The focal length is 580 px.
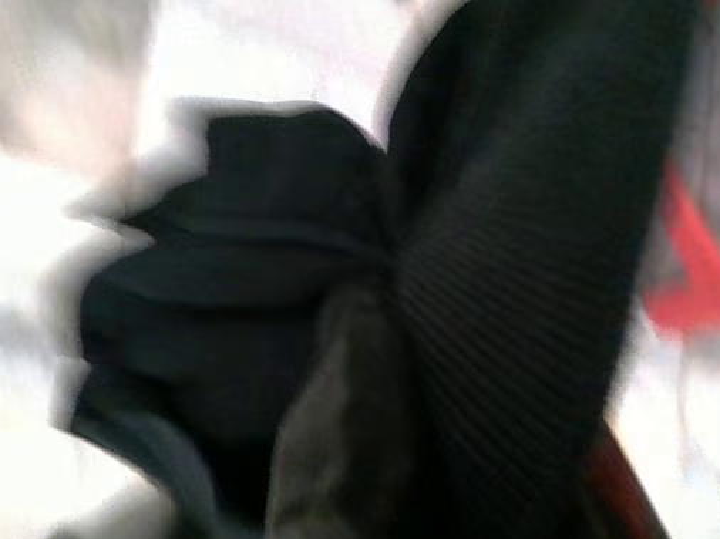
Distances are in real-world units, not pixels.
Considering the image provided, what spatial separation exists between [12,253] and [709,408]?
0.80 meters

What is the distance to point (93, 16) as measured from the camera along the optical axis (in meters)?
0.65

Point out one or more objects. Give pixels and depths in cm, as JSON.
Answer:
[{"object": "dark cloth", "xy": [218, 282], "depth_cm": 11.5}]

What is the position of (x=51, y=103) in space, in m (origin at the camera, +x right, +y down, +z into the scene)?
(-0.346, -0.187, 0.637)

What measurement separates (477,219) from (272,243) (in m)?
0.06

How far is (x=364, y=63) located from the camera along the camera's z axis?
0.66 metres

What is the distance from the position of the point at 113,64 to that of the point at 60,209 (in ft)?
0.57

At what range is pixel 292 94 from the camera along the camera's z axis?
0.65 metres

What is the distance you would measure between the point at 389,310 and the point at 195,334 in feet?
0.21

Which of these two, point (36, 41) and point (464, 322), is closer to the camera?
point (464, 322)

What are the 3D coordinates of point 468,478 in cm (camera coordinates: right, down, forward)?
(1.0, 2.0, 5.4)

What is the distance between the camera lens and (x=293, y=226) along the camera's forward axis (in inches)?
4.58

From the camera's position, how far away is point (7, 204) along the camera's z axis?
62.8 cm

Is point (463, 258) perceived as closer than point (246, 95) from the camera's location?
Yes

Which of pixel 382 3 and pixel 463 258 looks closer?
pixel 463 258

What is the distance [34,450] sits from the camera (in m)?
0.61

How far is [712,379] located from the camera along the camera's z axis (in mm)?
665

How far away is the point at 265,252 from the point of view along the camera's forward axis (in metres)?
0.11
